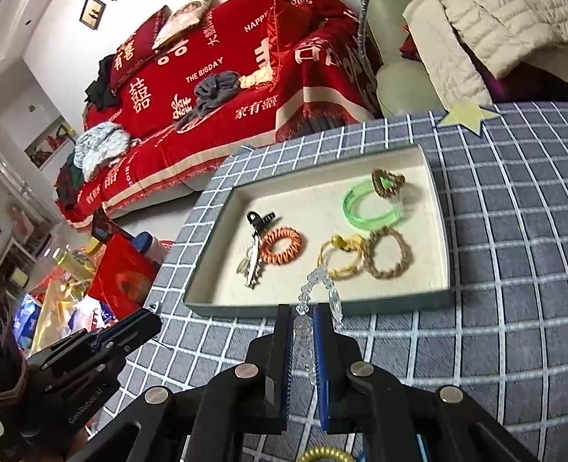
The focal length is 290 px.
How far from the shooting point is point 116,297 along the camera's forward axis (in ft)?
1.788

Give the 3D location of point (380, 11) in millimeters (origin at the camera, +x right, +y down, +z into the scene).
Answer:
(371, -886, 884)

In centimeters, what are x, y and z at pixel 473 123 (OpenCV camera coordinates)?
(28.5, -16.7, 35.6)

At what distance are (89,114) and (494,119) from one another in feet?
9.681

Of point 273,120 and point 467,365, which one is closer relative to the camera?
point 467,365

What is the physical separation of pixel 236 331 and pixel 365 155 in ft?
0.885

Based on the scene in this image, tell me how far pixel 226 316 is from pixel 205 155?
110.7 centimetres

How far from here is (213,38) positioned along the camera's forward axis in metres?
1.436

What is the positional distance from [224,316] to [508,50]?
0.699 meters

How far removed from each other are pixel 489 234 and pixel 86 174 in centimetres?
259.8

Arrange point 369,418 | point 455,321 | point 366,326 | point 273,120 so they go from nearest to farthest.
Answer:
point 369,418
point 455,321
point 366,326
point 273,120

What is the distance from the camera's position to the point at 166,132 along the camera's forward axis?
5.214ft

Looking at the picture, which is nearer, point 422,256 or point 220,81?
point 422,256

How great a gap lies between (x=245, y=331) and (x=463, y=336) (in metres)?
0.222

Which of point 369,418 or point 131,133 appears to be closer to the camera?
point 369,418

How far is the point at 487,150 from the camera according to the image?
313 millimetres

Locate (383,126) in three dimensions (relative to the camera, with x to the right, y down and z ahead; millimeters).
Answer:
(164, -176, 448)

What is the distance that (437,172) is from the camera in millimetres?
329

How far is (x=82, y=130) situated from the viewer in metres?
2.664

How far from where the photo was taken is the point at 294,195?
0.425 meters

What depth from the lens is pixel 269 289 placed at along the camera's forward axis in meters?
0.328

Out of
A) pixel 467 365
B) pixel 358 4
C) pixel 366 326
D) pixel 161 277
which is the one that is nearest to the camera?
pixel 467 365

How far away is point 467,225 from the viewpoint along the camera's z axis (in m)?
0.262
